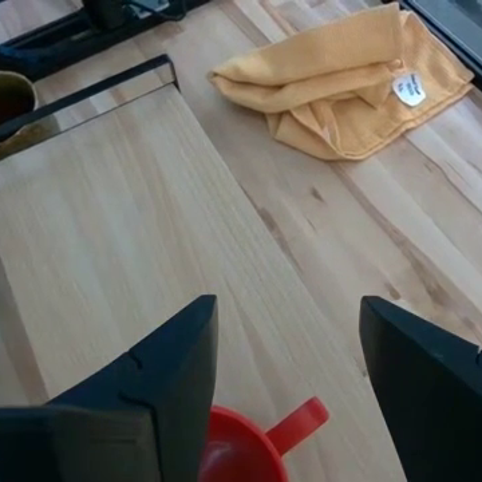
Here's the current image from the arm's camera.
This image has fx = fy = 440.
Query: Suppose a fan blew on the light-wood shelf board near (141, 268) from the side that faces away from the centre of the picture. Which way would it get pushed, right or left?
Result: right
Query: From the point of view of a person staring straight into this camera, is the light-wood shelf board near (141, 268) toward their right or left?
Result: right
